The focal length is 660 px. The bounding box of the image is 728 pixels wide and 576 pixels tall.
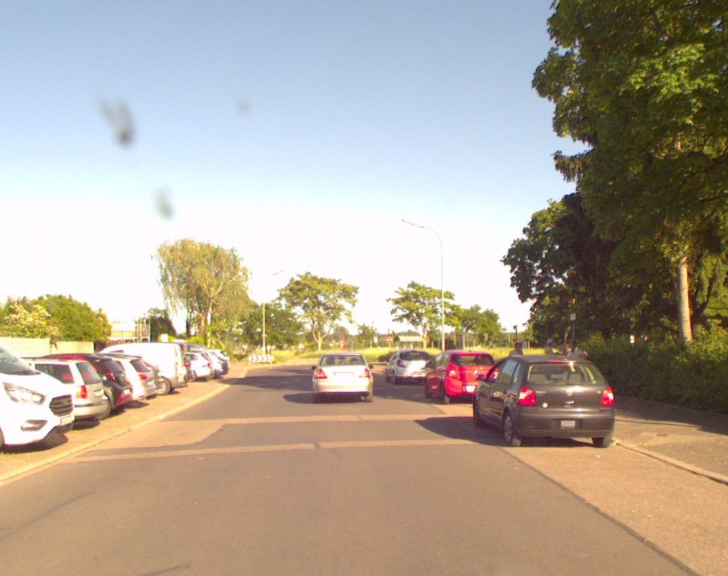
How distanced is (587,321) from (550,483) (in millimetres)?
33425

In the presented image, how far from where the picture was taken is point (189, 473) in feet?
27.4

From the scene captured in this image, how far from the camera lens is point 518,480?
7630 mm

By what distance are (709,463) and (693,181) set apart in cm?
1119

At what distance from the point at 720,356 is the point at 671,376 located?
6.92ft

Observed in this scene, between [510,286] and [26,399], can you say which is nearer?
[26,399]

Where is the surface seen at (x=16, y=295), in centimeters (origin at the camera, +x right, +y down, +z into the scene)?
(-1517, 37, 2817)

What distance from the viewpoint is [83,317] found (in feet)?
111

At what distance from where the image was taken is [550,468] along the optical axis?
856cm

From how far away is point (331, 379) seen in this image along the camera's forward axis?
17.4m

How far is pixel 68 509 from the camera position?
21.6 feet

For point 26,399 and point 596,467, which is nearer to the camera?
point 596,467

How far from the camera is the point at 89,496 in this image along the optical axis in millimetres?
7082

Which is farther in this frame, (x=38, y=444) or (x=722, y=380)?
(x=722, y=380)

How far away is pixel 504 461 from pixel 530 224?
49.3 meters

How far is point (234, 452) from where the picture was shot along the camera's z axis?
1002cm

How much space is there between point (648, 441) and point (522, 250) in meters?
42.6

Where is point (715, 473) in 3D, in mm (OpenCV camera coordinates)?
(4436, 2335, 8324)

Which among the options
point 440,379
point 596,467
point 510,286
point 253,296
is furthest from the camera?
point 253,296

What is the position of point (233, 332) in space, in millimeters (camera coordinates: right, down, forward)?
(-14988, 5143, 73983)

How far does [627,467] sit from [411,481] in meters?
3.09

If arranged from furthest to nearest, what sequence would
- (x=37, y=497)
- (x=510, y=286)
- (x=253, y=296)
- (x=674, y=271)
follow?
(x=253, y=296) → (x=510, y=286) → (x=674, y=271) → (x=37, y=497)

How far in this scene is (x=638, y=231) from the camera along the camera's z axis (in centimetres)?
1761
